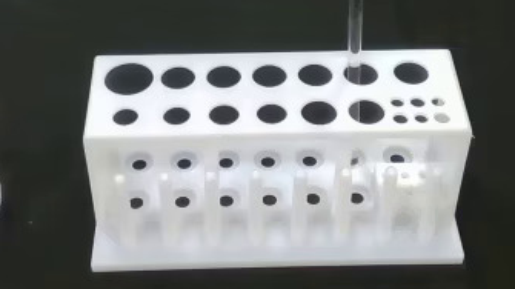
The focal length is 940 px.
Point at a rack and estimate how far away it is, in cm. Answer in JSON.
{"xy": [272, 148], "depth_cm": 56.0}
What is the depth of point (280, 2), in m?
0.775
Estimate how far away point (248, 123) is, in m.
0.555
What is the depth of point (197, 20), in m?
0.757
